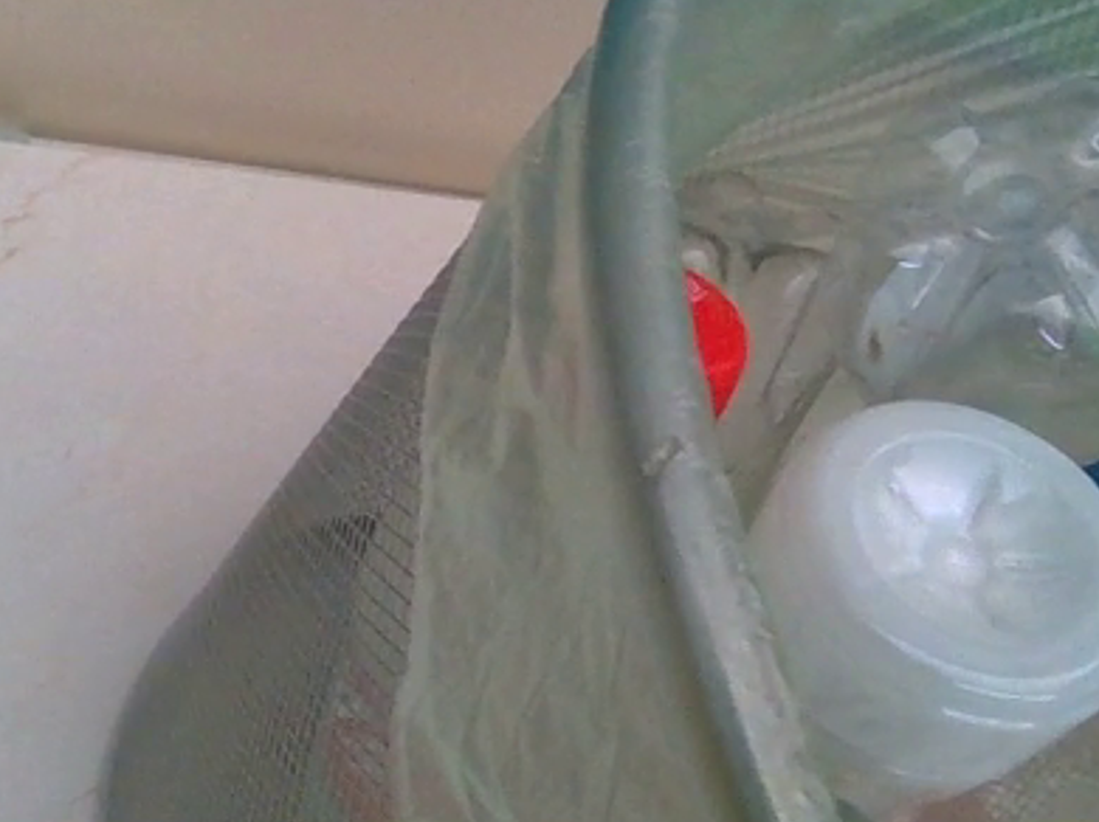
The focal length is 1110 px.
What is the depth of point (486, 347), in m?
0.12
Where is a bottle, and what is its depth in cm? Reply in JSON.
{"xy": [948, 581], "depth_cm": 15.9}
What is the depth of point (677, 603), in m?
0.09
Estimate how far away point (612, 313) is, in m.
0.09
